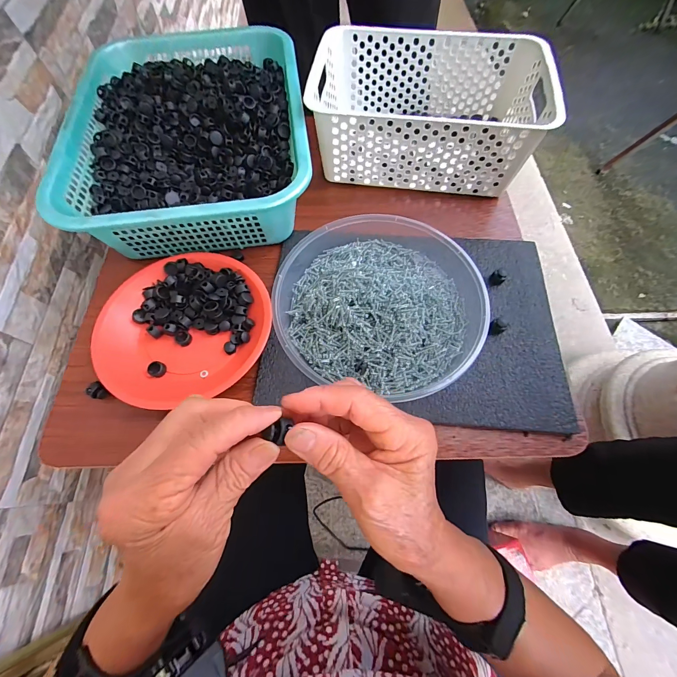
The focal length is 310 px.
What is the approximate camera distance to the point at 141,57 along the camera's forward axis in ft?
1.557

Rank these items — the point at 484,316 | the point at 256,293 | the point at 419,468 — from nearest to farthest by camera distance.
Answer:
the point at 419,468 < the point at 484,316 < the point at 256,293

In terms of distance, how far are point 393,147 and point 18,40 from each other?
537mm

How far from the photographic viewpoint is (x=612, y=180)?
1.244 m

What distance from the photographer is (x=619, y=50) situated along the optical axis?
5.240 ft

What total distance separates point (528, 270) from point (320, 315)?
0.273 metres

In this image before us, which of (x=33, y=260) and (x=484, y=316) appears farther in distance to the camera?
(x=33, y=260)

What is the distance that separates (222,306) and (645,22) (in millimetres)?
2642

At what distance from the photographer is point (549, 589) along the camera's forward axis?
69.7cm

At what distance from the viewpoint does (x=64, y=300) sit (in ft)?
1.582

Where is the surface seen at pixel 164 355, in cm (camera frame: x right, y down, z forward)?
(-20.3, 2.0, 36.2)

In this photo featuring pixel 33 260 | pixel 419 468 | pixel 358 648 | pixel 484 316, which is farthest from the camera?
pixel 33 260

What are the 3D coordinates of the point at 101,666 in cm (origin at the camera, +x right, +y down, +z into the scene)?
(-12.8, 17.7, 16.8)

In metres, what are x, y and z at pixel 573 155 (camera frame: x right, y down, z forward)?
(0.981, -0.763, 1.292)

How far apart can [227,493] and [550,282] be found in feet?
3.811

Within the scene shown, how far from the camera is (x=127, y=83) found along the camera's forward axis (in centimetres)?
45.7

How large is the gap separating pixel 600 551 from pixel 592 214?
3.762ft

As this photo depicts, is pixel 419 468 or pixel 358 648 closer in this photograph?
pixel 419 468

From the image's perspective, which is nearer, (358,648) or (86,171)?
(358,648)

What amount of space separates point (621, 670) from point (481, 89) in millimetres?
1142

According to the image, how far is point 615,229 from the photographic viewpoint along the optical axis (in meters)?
1.148

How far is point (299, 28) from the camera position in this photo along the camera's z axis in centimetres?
53.3

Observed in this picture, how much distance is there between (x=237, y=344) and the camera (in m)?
0.363
